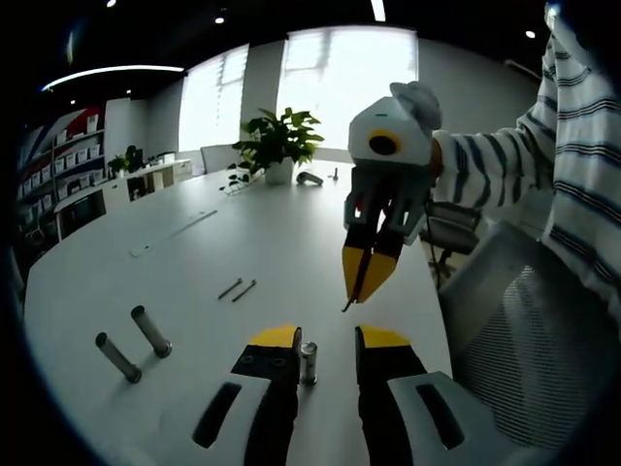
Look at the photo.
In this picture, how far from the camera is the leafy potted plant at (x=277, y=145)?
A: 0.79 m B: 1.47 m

A

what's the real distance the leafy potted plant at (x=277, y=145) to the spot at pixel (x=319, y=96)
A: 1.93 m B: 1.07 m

A

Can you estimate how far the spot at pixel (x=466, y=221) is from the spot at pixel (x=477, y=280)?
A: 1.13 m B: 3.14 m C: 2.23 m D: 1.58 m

D

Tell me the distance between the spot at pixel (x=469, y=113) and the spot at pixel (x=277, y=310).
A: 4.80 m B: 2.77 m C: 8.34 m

B

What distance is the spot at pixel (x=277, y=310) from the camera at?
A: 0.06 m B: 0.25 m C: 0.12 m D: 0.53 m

B

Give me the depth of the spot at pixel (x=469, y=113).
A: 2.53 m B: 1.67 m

B

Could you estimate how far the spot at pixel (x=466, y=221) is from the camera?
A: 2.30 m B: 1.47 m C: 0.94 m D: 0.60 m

B

